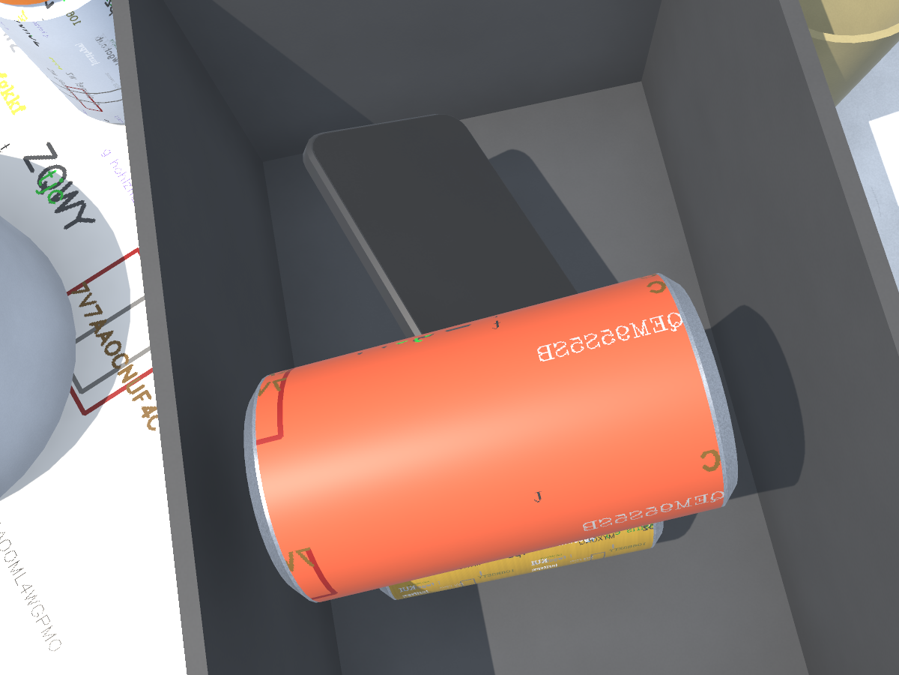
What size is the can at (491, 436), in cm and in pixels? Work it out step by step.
Physical size ≈ 12.1 cm
Edge pixels: (249, 494), (720, 382)
Size in the image = sqrt((720 - 249)^2 + (494 - 382)^2) = 484 px
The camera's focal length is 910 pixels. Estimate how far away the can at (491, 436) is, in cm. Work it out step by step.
Depth = focal length * physical size / size in the image = 910 * 12.1 / 484 = 22.8 cm
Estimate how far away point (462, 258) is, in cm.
32.7
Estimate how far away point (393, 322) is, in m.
0.423
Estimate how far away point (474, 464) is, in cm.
22.5
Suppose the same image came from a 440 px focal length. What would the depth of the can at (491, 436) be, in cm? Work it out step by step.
Depth = focal length * physical size / size in the image = 440 * 12.1 / 484 = 11.0 cm
